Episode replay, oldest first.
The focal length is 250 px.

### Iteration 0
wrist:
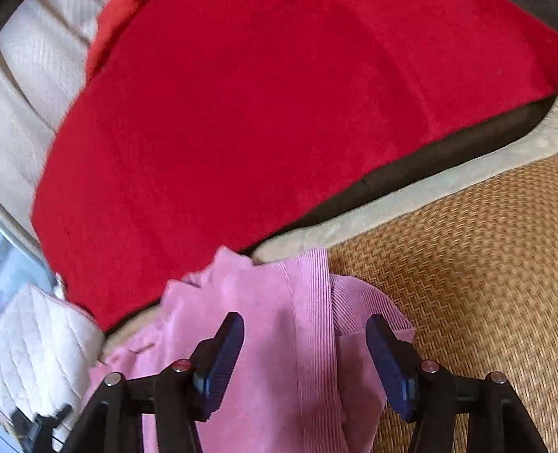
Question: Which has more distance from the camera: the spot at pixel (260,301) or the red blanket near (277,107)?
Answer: The red blanket near (277,107).

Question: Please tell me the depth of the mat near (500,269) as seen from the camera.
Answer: About 13 cm.


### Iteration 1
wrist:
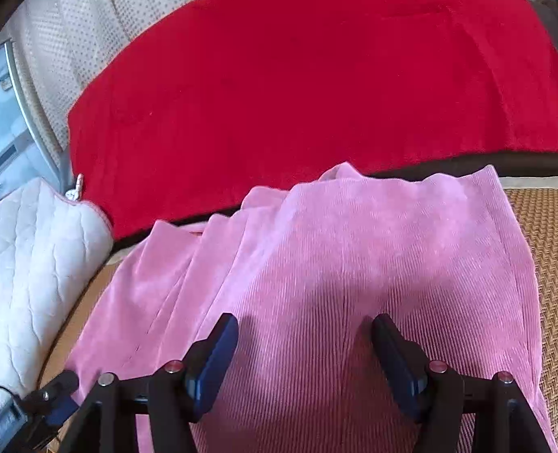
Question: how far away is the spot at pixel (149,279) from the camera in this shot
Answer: About 23 cm.


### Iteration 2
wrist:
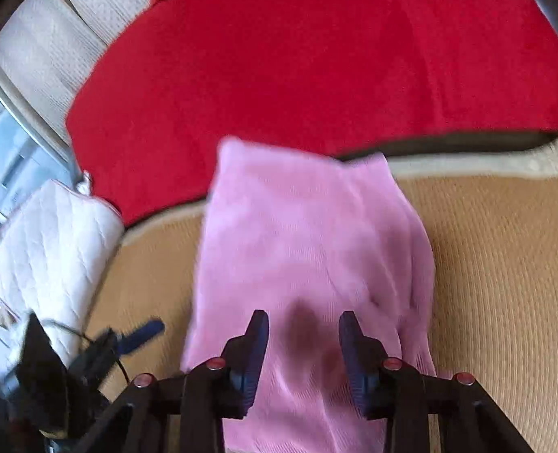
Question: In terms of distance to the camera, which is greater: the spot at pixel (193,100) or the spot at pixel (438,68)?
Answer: The spot at pixel (193,100).

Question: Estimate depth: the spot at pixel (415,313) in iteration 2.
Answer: About 16 cm.

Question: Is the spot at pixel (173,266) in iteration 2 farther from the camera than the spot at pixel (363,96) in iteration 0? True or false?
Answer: True.

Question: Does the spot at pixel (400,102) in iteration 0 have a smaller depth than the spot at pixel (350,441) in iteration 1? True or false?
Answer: False.

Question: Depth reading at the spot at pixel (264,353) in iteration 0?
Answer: About 17 cm.

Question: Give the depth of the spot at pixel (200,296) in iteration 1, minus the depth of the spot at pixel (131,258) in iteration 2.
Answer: -27 cm.

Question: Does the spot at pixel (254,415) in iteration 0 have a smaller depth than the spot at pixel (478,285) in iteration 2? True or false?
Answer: True.

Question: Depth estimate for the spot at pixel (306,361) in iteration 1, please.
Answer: About 11 cm.

